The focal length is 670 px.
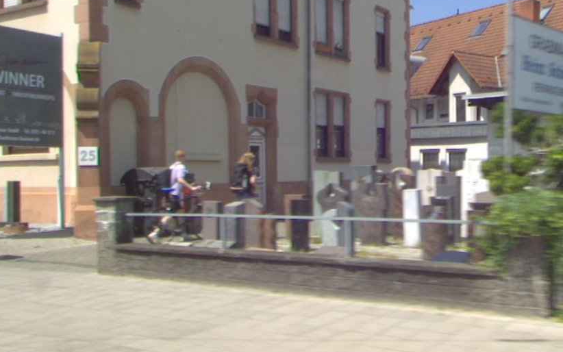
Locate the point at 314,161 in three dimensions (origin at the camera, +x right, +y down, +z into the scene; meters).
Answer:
(1.12, -0.44, 21.50)

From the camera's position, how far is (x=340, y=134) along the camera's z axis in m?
23.1

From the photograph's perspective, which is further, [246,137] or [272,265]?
[246,137]

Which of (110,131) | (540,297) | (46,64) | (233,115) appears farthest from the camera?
(233,115)

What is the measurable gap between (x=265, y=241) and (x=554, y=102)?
4.49m

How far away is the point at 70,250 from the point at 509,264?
29.9 ft

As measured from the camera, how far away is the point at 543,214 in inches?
224

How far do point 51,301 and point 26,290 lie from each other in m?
0.87

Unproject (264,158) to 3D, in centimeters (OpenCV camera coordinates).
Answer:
(-43, -50, 1988)

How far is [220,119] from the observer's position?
1838 centimetres

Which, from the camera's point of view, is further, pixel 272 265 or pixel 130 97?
pixel 130 97

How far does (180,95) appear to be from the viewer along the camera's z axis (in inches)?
678

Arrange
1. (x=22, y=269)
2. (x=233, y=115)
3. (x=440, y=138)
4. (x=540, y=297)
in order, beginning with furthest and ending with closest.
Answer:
1. (x=440, y=138)
2. (x=233, y=115)
3. (x=22, y=269)
4. (x=540, y=297)

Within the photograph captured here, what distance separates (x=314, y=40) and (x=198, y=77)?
519 cm

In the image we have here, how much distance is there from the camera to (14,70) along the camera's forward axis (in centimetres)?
1398

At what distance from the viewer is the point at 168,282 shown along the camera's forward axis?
8.87 m

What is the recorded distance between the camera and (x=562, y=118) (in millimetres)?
7104

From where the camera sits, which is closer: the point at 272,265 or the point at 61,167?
the point at 272,265

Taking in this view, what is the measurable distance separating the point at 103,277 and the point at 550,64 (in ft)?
21.0

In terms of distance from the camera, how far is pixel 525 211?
577cm

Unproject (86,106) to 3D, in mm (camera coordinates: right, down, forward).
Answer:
(-3930, -1376, 14584)

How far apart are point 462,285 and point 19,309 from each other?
4.81 m

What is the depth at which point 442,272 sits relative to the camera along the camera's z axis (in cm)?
650
